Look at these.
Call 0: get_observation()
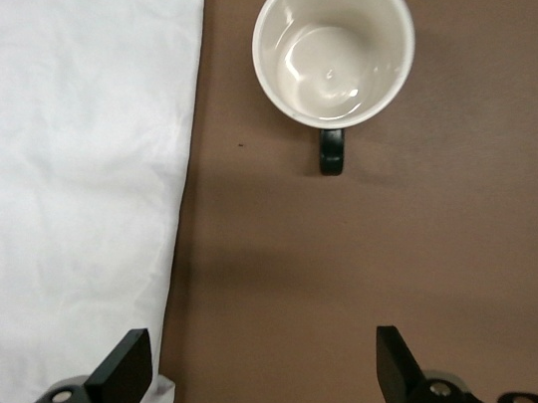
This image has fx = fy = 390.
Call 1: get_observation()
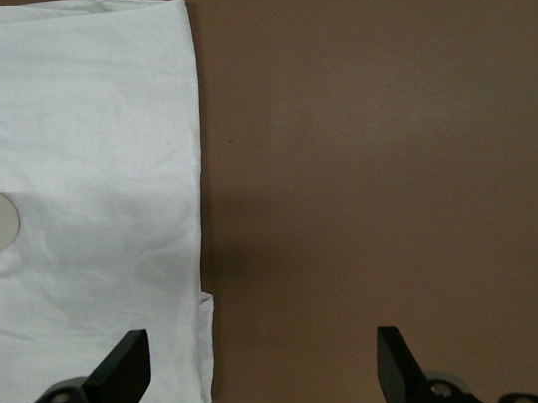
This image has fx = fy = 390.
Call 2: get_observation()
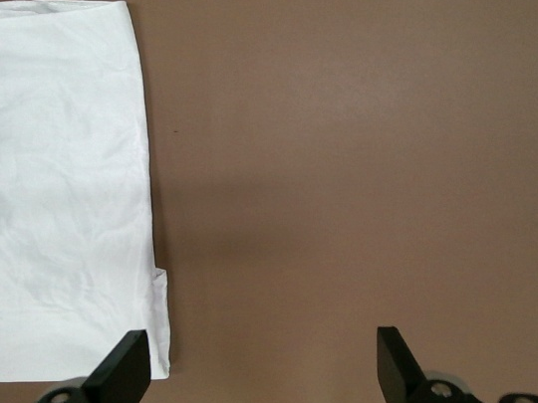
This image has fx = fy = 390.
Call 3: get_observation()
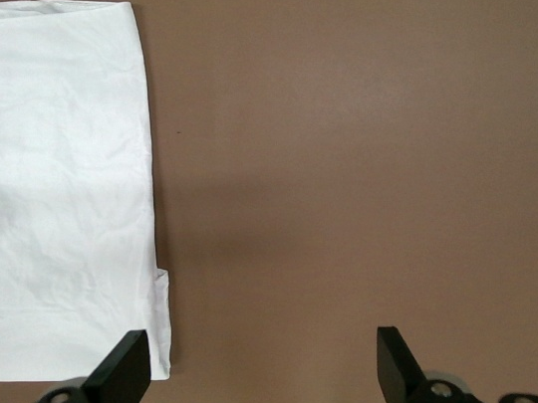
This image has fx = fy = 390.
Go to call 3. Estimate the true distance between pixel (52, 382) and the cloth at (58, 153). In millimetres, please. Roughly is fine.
388 mm

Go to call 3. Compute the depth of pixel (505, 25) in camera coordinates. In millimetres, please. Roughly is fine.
542 mm

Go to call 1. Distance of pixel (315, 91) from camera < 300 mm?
No

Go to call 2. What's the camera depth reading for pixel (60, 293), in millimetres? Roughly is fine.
635 mm

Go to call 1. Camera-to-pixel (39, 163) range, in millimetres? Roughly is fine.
563 mm

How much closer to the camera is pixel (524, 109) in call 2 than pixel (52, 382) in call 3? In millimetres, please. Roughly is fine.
111 mm

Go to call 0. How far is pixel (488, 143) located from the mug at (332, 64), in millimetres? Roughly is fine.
135 mm

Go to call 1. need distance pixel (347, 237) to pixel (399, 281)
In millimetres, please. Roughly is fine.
97 mm

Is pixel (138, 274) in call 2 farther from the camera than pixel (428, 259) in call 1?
Yes

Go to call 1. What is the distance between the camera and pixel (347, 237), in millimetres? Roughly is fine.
542 mm

